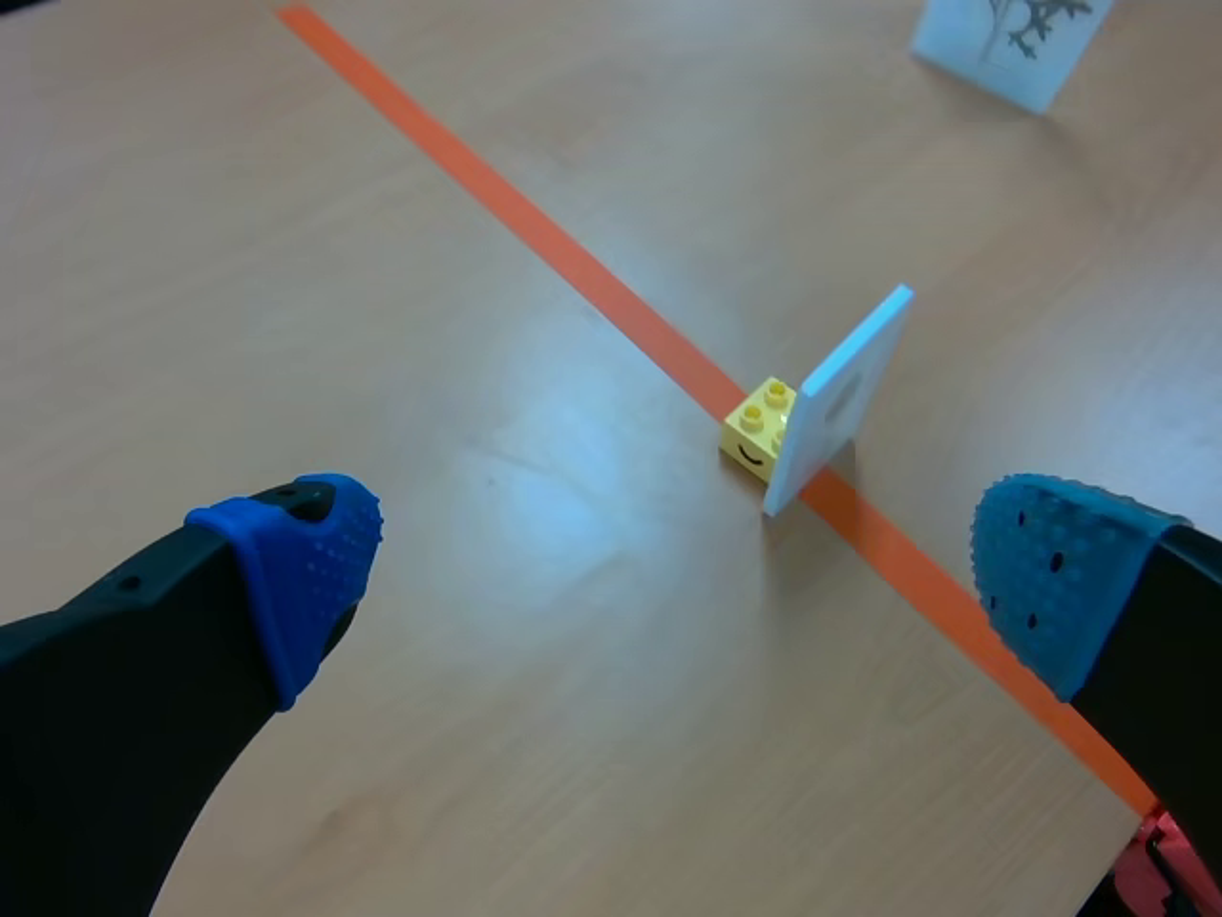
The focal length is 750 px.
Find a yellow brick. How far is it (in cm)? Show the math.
Position in the image: (753, 430)
Endpoints: (741, 466), (770, 379)
Apparent size = sqrt((770 - 741)**2 + (466 - 379)**2) = 92 px
True size ~ 3.6 cm
Distance = focal length * true size / apparent size = 750 * 3.6 / 92 = 29.3 cm
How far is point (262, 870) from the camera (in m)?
0.229
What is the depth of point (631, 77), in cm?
41.6
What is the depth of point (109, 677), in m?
0.068
